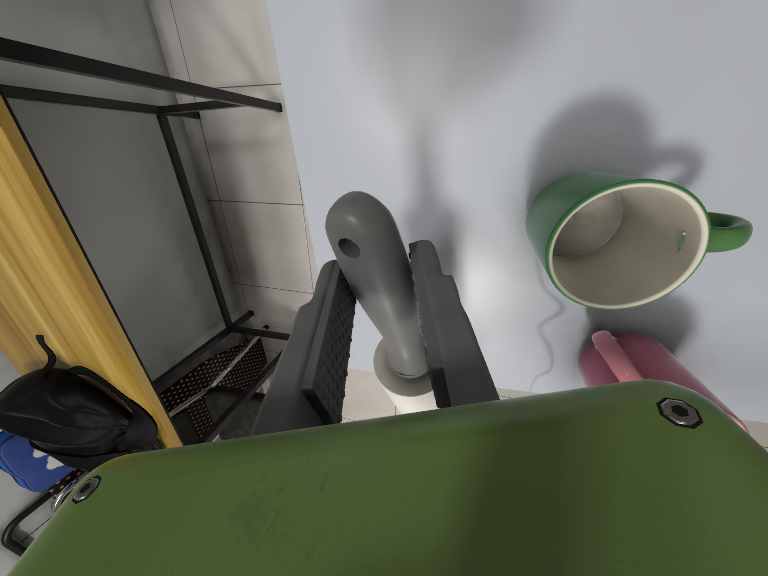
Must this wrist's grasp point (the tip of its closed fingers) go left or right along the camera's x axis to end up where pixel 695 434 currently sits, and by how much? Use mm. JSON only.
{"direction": "right", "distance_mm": 40}

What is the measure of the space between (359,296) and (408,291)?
22mm

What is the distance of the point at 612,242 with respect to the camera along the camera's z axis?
237 mm

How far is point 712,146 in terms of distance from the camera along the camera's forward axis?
0.678 feet

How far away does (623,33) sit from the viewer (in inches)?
7.66

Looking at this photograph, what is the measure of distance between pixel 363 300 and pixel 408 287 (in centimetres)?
2.2

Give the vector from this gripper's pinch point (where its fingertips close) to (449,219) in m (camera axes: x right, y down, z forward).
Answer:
(0.066, -0.051, 0.133)

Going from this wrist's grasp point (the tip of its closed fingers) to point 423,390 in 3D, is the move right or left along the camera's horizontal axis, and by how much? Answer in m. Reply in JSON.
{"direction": "right", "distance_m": 0.025}

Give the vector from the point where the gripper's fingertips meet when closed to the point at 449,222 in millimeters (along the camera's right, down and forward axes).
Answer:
(66, -49, 134)

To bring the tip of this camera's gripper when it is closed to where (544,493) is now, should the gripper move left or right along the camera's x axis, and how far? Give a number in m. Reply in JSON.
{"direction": "right", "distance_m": 0.021}

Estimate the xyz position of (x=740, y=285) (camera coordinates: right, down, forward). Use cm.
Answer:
(30.0, -0.2, 23.8)

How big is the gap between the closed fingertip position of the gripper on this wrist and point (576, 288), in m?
0.149

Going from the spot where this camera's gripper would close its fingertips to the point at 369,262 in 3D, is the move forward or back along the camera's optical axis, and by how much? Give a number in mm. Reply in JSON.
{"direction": "back", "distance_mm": 42}

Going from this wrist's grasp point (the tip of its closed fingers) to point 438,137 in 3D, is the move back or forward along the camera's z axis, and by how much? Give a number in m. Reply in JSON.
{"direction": "forward", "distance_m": 0.105}

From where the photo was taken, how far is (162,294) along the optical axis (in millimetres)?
1093

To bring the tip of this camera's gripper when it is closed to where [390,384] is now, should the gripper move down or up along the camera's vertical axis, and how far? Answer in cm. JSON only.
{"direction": "down", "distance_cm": 7.6}

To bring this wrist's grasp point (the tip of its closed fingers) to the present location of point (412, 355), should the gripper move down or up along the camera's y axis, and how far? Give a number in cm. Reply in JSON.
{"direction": "down", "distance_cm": 5.5}

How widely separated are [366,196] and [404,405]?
5.59 inches

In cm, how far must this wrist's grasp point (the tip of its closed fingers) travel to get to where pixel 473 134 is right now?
17.0

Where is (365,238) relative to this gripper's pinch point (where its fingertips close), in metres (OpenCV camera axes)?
(-0.005, -0.001, -0.050)
